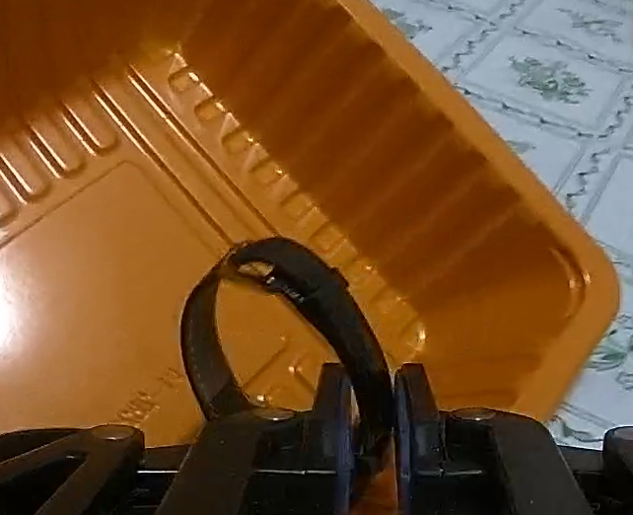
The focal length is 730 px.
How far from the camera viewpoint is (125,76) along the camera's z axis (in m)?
0.26

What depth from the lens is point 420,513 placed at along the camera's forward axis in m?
0.09

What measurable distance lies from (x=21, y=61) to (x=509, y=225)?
0.17 meters

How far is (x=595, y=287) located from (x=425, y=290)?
0.06 meters

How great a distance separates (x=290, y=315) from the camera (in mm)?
249

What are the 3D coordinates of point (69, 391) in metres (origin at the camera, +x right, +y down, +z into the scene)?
(-0.074, 0.041, 0.210)

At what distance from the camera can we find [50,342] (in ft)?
0.70

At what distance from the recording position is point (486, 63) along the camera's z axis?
405 mm

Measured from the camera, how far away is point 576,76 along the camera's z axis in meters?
0.40

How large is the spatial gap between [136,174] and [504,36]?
275 millimetres

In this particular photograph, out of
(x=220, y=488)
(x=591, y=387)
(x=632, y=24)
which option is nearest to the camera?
(x=220, y=488)

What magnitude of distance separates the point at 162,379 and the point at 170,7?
0.13 meters

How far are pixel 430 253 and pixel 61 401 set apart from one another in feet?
0.43

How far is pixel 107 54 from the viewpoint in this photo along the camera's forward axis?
0.25 meters

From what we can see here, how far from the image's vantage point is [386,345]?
260 mm

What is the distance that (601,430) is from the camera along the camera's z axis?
23.5 cm

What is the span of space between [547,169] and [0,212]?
0.24m

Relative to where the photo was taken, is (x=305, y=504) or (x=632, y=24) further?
(x=632, y=24)

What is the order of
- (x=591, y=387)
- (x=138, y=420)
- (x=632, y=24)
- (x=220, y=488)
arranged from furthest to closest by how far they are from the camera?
(x=632, y=24) → (x=591, y=387) → (x=138, y=420) → (x=220, y=488)

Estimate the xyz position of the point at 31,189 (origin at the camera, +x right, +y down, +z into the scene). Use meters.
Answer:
(-0.094, -0.021, 0.228)

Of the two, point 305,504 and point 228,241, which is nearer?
point 305,504

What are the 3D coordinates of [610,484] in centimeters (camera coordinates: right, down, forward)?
(3.5, 2.8, 8.2)

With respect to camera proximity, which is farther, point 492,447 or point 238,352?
point 238,352
